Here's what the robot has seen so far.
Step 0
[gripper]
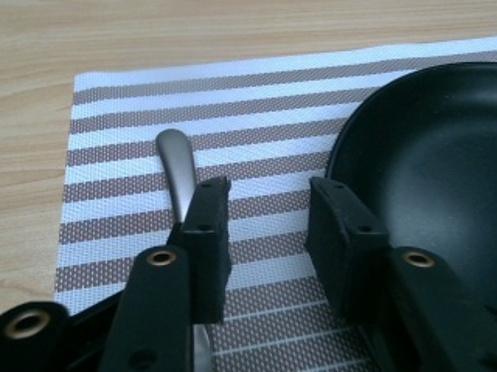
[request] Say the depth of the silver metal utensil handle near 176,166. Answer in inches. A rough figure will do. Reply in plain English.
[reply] About 7in from the camera.
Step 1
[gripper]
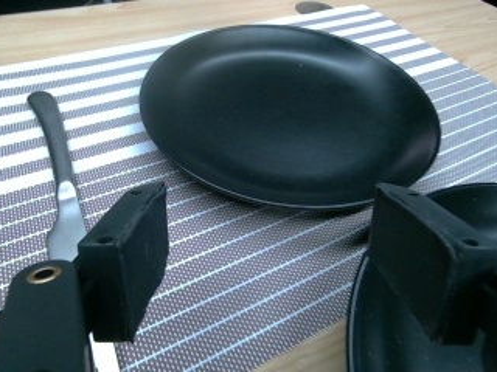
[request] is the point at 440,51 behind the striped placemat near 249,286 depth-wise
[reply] Yep.
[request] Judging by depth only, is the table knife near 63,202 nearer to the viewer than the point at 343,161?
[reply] Yep.
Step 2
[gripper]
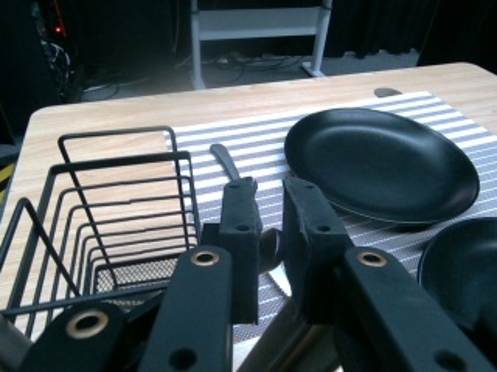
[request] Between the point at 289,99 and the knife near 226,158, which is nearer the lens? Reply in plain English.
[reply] the knife near 226,158
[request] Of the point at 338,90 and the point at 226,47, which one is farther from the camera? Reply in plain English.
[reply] Looks like the point at 226,47.
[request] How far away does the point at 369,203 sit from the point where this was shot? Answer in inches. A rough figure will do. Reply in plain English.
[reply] 14in, roughly.
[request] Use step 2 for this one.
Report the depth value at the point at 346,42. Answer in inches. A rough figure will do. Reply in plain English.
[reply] I'd estimate 90in.
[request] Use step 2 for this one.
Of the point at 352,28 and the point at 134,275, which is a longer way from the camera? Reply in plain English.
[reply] It's the point at 352,28.
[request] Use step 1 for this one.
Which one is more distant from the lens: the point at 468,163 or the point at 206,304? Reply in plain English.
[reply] The point at 468,163 is the more distant one.
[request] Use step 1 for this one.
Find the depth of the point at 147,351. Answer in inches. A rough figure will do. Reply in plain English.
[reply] I'd estimate 6in.
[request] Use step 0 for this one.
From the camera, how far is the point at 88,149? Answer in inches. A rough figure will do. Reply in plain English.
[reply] Somewhere near 7in.
